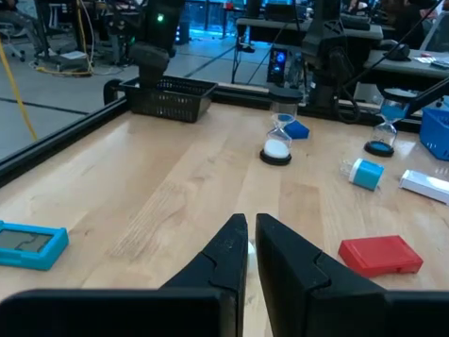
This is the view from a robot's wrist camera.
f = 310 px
Is the red block at [375, 256] farther from the camera than the hourglass at [286, 96], or is it the other way around? Answer in a sentence.
The hourglass is farther.
